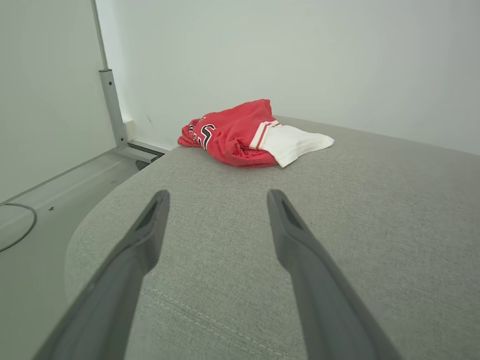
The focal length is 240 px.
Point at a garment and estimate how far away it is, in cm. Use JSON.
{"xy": [240, 134], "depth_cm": 35.2}
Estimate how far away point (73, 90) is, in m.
0.768
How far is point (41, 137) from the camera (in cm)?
72.9
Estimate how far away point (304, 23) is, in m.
0.594
